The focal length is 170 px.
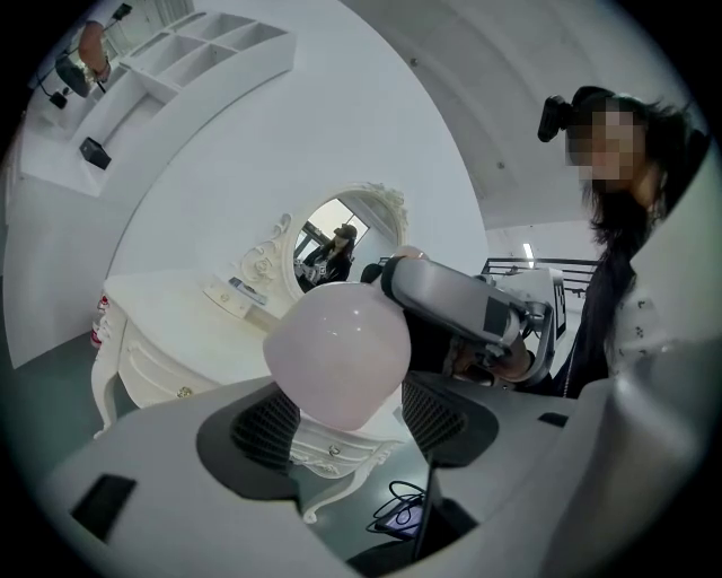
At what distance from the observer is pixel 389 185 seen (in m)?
0.766

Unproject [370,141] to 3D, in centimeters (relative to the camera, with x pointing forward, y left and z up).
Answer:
(70.4, -5.6, 73.9)

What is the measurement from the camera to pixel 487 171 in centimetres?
308.1

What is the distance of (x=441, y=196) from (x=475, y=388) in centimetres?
113.7

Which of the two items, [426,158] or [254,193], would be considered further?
[426,158]

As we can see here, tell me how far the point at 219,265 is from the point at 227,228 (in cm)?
15.9

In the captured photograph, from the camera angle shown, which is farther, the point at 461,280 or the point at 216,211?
the point at 216,211

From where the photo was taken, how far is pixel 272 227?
2.012 feet

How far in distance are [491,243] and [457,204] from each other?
428.5 cm

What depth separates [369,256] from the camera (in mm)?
820

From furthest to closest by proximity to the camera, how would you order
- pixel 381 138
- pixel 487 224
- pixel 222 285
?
pixel 487 224 > pixel 381 138 > pixel 222 285

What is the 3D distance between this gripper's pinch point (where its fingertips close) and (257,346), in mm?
493

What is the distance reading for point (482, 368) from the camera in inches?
4.13

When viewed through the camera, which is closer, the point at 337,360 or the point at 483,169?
the point at 337,360

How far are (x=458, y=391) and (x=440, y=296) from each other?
4.5 centimetres

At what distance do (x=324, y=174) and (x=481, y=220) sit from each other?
118.5 centimetres

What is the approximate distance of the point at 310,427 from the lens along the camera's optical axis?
0.324 m

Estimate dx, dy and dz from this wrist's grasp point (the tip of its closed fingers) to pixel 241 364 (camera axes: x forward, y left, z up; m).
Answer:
(0.236, 0.294, -0.133)

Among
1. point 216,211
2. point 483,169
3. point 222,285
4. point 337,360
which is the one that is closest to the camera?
point 337,360

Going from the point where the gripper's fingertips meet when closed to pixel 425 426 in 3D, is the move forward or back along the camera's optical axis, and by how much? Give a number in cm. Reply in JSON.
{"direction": "back", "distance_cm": 4.2}

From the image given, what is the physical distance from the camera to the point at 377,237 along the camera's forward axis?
820 mm

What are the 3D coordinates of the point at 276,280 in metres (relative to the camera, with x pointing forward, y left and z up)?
(0.638, 0.329, 0.028)

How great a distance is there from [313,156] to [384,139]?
0.394 meters

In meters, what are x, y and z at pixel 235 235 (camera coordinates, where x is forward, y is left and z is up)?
(0.599, 0.517, 0.218)

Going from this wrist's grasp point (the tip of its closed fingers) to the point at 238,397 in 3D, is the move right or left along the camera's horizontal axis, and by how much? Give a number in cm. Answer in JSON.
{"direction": "left", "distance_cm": 5.8}

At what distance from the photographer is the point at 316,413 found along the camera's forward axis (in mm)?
69

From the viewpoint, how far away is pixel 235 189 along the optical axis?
57.2 centimetres
